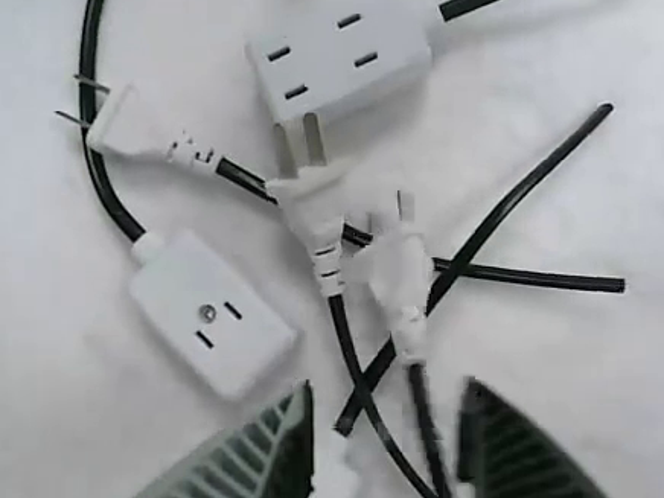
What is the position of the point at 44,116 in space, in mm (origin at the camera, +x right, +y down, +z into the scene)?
(-80, -37, 196)

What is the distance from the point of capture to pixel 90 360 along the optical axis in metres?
0.203

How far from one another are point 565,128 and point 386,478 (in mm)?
112

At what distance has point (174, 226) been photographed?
197 mm

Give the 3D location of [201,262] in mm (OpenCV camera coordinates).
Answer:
(-37, 4, 196)

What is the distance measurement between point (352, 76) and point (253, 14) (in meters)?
0.032

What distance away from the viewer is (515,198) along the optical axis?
19.1 cm

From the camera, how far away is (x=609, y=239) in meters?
0.192

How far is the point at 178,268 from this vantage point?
0.195m

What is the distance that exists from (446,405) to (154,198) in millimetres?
103

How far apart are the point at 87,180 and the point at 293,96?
0.063 metres

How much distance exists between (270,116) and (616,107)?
0.093 metres

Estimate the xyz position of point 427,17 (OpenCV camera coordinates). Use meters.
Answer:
(0.025, -0.062, 0.188)

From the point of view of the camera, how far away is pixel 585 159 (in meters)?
0.189

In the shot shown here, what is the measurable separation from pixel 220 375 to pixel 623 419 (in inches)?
4.60

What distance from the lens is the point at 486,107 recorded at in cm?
18.9

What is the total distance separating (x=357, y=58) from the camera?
188mm

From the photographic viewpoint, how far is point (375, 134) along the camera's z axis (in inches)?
7.54
